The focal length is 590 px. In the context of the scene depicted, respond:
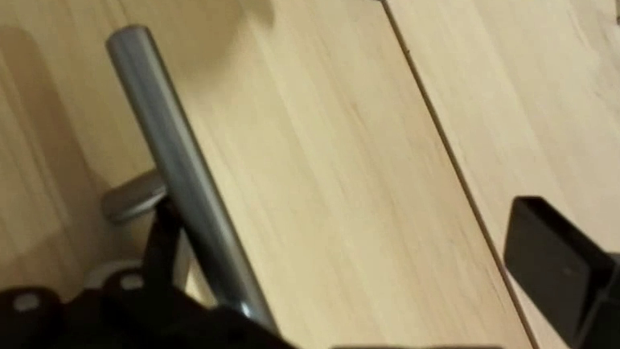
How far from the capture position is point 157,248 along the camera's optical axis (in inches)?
4.95

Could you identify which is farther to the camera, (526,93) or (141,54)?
(526,93)

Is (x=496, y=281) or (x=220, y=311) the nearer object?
(x=220, y=311)

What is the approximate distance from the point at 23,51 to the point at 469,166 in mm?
394

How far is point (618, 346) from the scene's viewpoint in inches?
3.77

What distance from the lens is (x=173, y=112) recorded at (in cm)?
13.2

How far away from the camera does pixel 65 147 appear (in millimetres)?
147

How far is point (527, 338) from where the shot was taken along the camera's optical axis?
0.493 m

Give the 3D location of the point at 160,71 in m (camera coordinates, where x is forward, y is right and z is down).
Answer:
(0.132, -0.034, -0.024)

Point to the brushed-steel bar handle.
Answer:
(165, 115)

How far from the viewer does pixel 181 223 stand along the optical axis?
138mm

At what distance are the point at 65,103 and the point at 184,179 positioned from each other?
45 mm

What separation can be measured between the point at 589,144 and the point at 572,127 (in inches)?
0.84

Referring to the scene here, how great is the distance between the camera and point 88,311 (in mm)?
109

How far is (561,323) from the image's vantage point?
143mm

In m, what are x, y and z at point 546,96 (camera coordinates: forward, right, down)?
(0.518, 0.196, -0.066)

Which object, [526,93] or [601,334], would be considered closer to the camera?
[601,334]
